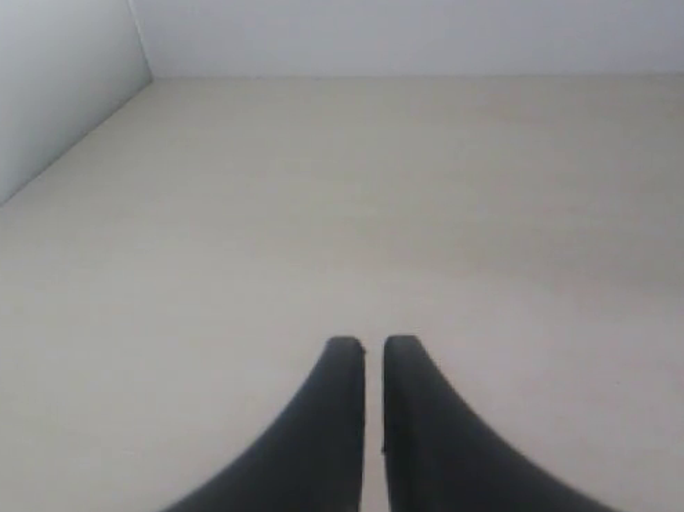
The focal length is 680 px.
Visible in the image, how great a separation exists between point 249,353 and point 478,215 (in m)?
0.182

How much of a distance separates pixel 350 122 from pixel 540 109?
16.4 cm

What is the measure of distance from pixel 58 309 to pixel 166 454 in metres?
0.147

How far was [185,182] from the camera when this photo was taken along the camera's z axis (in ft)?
1.766

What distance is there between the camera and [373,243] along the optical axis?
0.443m

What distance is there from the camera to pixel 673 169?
1.546 ft

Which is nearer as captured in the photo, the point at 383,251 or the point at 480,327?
the point at 480,327

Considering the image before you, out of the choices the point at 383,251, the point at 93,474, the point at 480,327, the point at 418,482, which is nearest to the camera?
the point at 418,482

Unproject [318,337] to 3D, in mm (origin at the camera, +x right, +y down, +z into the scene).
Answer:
(-13, 45, 378)

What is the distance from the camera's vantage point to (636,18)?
1.835ft

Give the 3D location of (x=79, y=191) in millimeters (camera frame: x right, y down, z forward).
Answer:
(-205, -51, 546)

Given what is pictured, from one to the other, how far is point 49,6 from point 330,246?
343 millimetres

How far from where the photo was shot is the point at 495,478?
6.9 centimetres

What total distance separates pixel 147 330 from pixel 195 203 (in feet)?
0.450

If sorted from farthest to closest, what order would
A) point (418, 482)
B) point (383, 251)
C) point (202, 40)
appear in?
point (202, 40), point (383, 251), point (418, 482)

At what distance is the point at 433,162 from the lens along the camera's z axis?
519mm

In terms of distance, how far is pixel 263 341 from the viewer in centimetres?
38.2

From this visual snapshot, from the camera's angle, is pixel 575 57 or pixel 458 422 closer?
pixel 458 422

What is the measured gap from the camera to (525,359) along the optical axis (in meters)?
0.347

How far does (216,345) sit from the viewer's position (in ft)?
1.258

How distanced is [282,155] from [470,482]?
1.656 feet

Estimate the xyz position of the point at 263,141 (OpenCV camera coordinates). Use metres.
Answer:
(-0.067, -0.098, 0.581)

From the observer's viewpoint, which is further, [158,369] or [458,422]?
[158,369]
